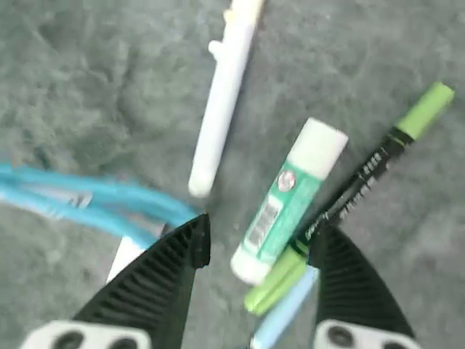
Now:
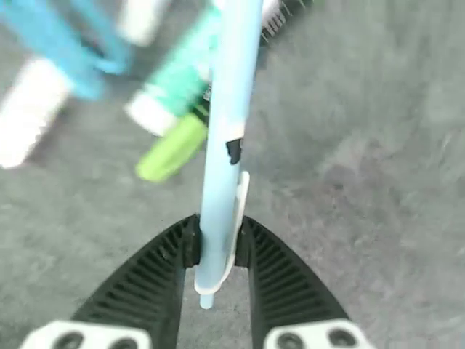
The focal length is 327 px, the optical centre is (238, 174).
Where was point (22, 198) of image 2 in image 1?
hidden
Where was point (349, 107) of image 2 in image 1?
[427, 187]
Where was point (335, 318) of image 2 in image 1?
on the gripper
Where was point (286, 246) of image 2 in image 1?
on the gripper
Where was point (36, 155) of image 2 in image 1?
hidden
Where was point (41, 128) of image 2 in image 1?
hidden
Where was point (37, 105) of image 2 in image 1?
hidden
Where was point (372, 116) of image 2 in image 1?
[455, 188]
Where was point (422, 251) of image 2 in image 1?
out of view
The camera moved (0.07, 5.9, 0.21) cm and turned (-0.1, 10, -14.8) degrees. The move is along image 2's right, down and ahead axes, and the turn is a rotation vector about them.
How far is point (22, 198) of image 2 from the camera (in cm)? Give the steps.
In image 1: hidden, so can't triangulate
Depth ≈ 17.1 cm
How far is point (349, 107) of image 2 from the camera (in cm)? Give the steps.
In image 1: (427, 187)
Lens distortion: small
Without the rotation = (427, 187) rotated by (0.1, -10, 14.8) degrees = (349, 223)
Parallax in y = 223 - 107 = 116 px
Pixels from centre = 223 - 174 = 49 px
Depth = (focal length × move down - pixels from centre × move ahead) / parallax = (327 × 5.9 - 49 × 0.21) / 116 = (1929.3 - 10.29) / 116 = 1919.01 / 116 = 16.5 cm
